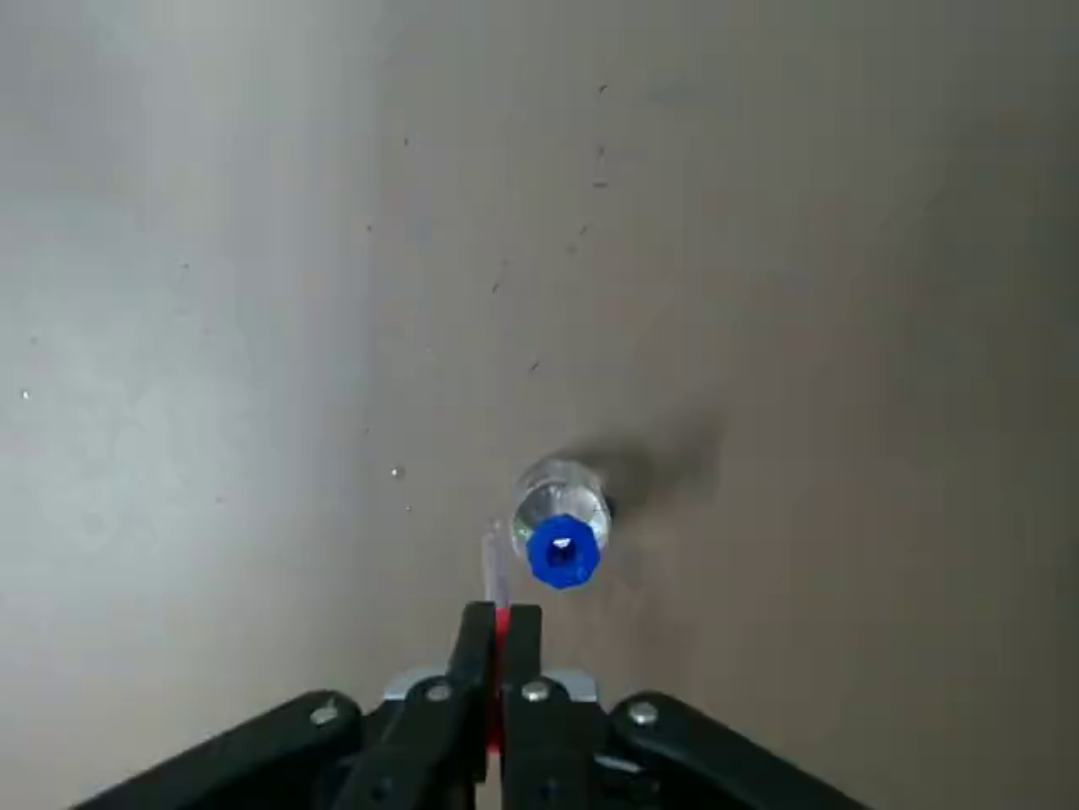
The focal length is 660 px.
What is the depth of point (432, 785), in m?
0.09
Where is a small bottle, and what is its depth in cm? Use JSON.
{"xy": [560, 527], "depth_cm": 31.8}
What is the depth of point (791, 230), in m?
0.40
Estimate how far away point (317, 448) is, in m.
0.42
